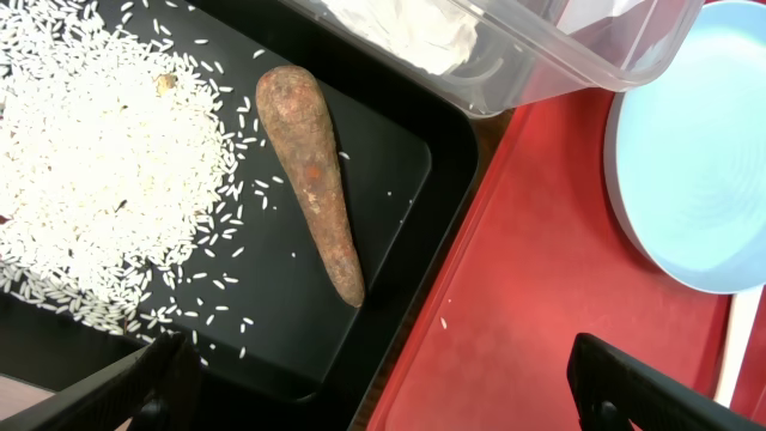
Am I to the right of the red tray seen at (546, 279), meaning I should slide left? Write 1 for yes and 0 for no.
0
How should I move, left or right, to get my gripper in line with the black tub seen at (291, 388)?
left
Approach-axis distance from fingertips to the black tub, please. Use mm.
79 mm
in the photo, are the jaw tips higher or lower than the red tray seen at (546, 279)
lower
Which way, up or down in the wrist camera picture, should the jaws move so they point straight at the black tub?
down
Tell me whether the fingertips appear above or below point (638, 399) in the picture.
above
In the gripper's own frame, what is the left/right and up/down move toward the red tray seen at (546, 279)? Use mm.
right 103 mm / down 71 mm
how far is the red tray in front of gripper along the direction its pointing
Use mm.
132 mm
